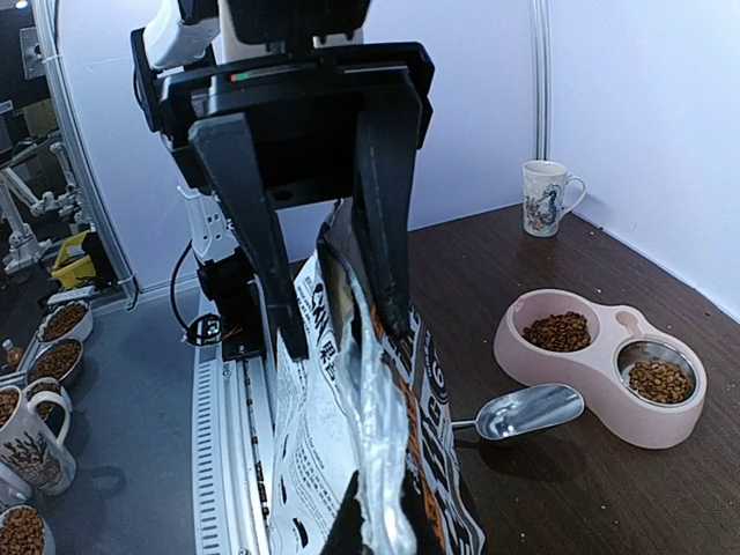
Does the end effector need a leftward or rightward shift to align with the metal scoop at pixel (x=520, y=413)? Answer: Right.
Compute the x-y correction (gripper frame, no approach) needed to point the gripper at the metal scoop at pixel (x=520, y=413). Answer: Right: 15.1 centimeters, then down: 19.9 centimeters.
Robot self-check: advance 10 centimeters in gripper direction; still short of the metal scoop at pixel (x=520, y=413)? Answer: Yes.
